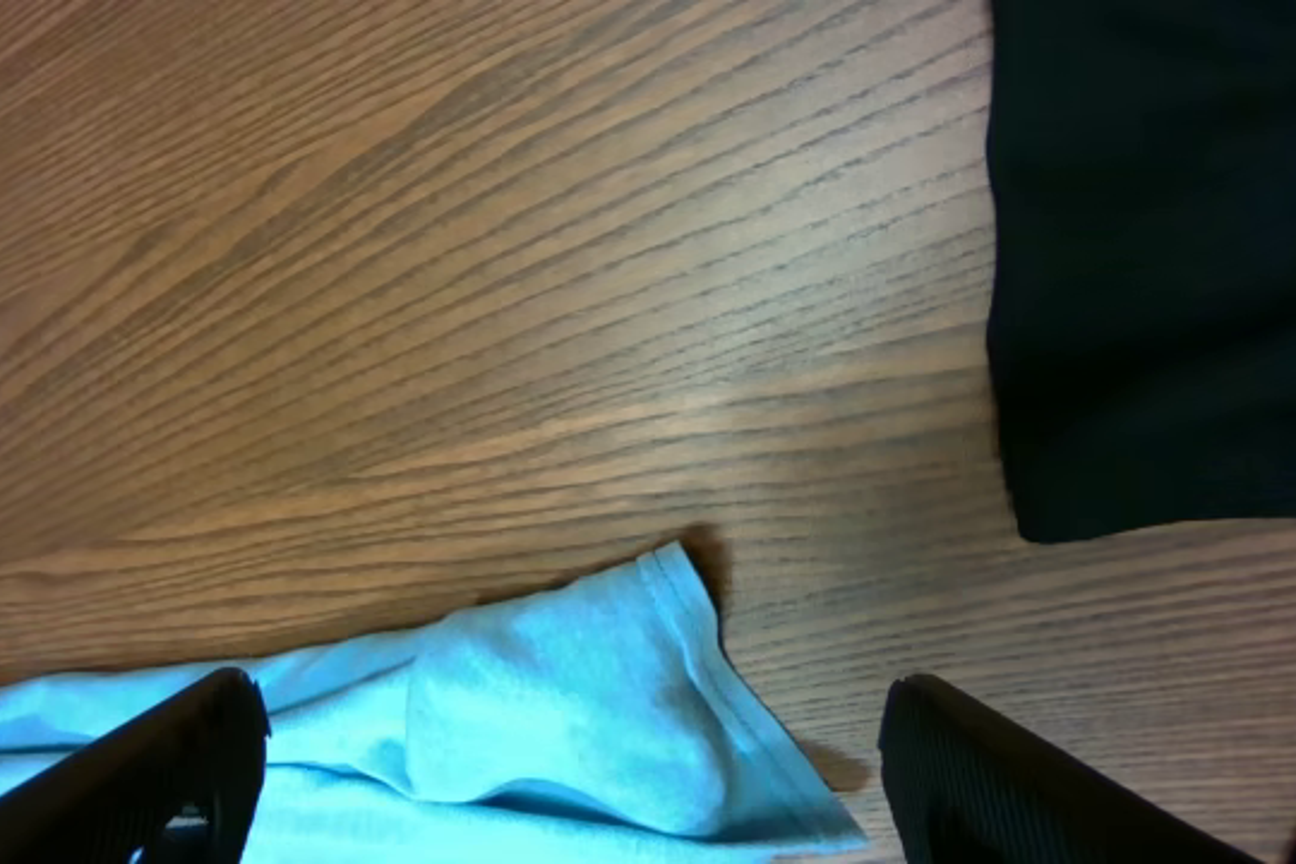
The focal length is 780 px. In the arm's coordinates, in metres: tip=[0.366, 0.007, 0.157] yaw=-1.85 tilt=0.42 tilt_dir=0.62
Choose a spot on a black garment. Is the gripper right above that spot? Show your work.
Black garment: at (1167, 123)
Spot straight below the gripper: (745, 457)
Gap right in the image ≈ 0.102 m
Gap up in the image ≈ 0.095 m
Image right, in the arm's axes = (cos(yaw), sin(yaw)) = (cos(-1.85), sin(-1.85)) = (-0.276, -0.961)
Image up, in the arm's axes = (-sin(yaw), cos(yaw)) = (0.961, -0.276)
Move = gap right × image right + gap up × image up = 0.102 × (-0.276, -0.961) + 0.095 × (0.961, -0.276) = (0.063, -0.124) m
New position = tip + move = (0.366, 0.007) + (0.063, -0.124) = (0.429, -0.117) m
Distance to move = √(0.063² + (-0.124)²) = 0.139 m
Lined up (within 0.02 m)? 0.139 ≥ 0.02, so no
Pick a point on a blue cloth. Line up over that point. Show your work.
Blue cloth: at (543, 730)
Spot straight below the gripper: (745, 457)
Gap right in the image ≈ -0.058 m
Gap up in the image ≈ -0.089 m
Image right, in the arm's axes = (cos(yaw), sin(yaw)) = (cos(-1.85), sin(-1.85)) = (-0.276, -0.961)
Image up, in the arm's axes = (-sin(yaw), cos(yaw)) = (0.961, -0.276)
Move = gap right × image right + gap up × image up = -0.058 × (-0.276, -0.961) + (-0.089) × (0.961, -0.276) = (-0.070, 0.080) m
New position = tip + move = (0.366, 0.007) + (-0.070, 0.080) = (0.296, 0.087) m
Distance to move = √((-0.070)² + 0.080²) = 0.106 m
Lined up already (within 0.02 m)? 0.106 ≥ 0.02, so no
